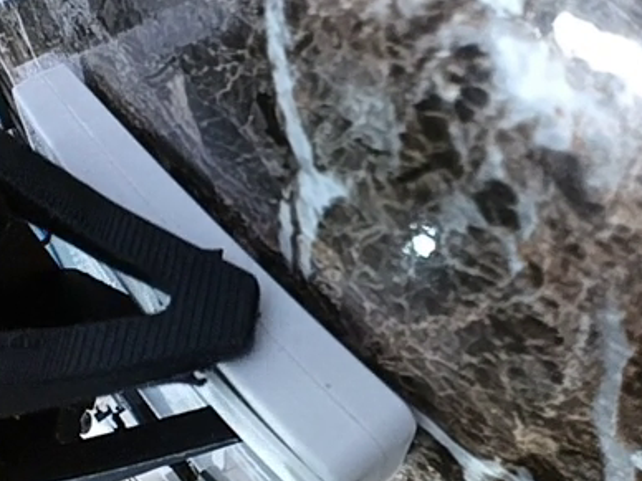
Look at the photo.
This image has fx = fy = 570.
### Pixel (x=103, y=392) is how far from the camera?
Approximately 8.8 centimetres.

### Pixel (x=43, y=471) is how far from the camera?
Approximately 12.3 centimetres.

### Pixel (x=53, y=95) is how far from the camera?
Approximately 14.3 centimetres.

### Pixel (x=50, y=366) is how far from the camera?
Approximately 8.4 centimetres.

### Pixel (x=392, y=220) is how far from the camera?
Approximately 7.2 centimetres.

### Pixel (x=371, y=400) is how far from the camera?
Approximately 9.2 centimetres.

